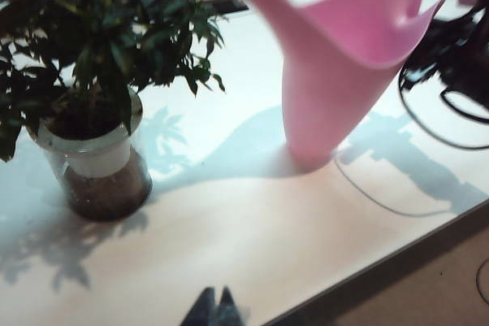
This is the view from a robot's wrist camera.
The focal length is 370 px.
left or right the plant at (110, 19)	Left
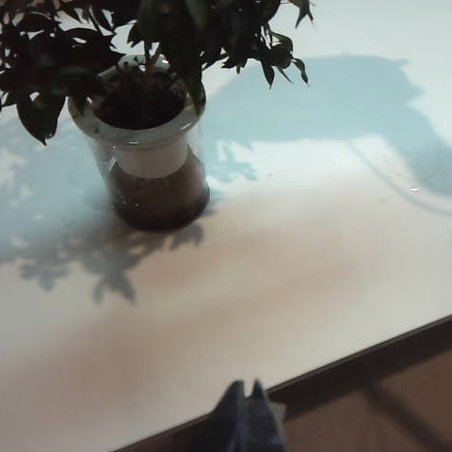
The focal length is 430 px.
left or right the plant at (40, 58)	Left
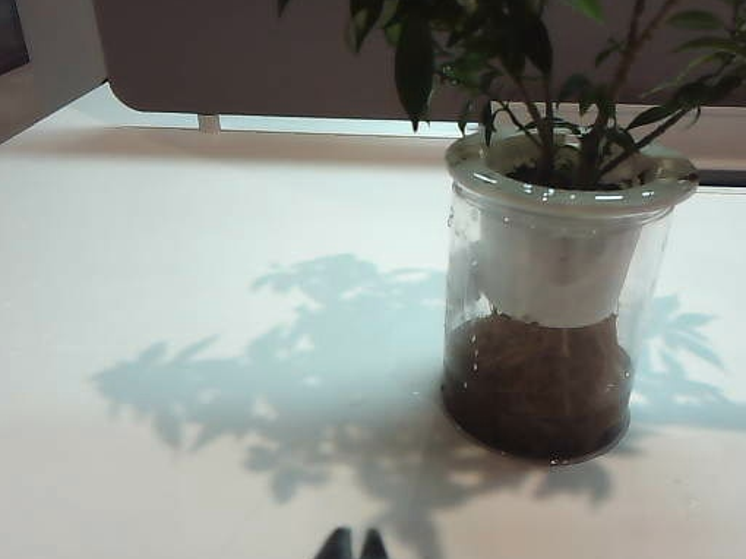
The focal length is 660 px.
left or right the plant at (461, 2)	Right
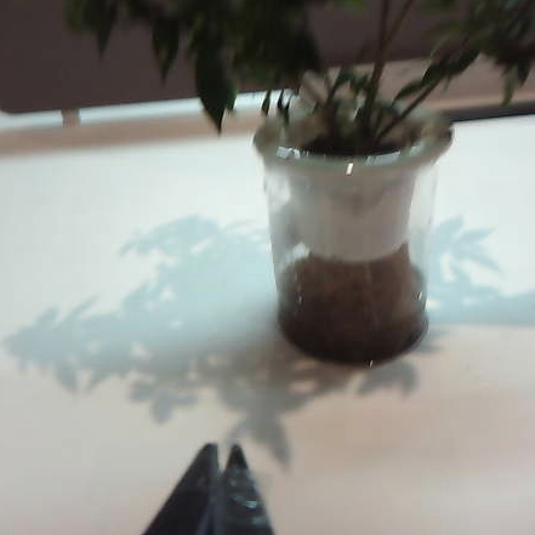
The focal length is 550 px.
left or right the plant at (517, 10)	Right
